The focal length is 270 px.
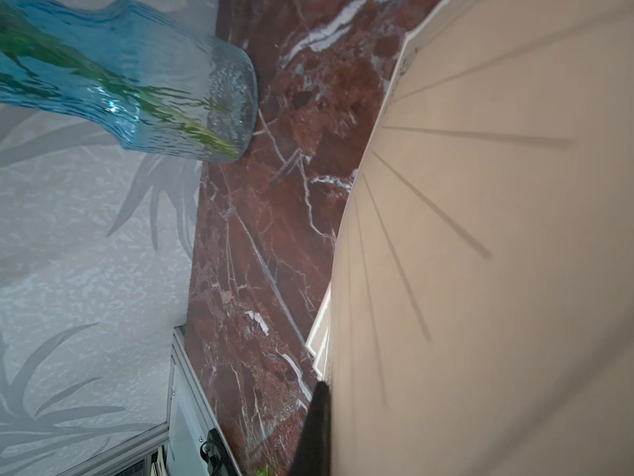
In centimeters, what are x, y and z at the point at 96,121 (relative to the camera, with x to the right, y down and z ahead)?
(-19.7, -9.7, 24.9)

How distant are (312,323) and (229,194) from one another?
0.657 feet

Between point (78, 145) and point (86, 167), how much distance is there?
0.027 meters

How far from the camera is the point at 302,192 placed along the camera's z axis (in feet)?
0.822

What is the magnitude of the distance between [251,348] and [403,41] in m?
0.331

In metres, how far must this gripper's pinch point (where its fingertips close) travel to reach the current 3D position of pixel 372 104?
0.172

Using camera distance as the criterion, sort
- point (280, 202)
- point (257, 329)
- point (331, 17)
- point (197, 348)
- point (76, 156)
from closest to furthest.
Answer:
point (331, 17), point (280, 202), point (257, 329), point (76, 156), point (197, 348)

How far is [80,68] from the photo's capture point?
0.218 metres

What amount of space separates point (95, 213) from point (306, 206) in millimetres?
358

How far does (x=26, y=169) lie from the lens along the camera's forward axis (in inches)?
13.75

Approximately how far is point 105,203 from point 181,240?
0.415ft

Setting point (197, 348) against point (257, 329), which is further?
point (197, 348)

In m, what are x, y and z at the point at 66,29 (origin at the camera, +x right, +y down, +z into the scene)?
(-0.189, -0.147, 0.212)

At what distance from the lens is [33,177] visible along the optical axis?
1.165 ft

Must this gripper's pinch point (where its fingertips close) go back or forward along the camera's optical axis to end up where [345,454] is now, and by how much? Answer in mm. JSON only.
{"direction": "back", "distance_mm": 32}

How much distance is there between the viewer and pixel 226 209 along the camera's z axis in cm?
36.7

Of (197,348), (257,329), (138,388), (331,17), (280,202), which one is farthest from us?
(138,388)

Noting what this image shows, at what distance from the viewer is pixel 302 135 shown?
244 mm

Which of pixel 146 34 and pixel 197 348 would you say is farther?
pixel 197 348

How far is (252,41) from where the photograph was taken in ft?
0.967

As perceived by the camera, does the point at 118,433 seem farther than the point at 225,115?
Yes

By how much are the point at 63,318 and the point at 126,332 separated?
10.1 cm

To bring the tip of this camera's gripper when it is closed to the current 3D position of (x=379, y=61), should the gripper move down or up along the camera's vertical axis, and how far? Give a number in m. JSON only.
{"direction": "up", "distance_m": 0.164}

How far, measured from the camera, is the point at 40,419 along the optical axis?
494mm

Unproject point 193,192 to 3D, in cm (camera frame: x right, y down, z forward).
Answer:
(-21.6, -7.5, 48.4)

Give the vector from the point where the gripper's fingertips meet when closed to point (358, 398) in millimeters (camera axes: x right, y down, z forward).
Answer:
(7, -8, -18)

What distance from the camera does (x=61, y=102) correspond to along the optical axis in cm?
22.7
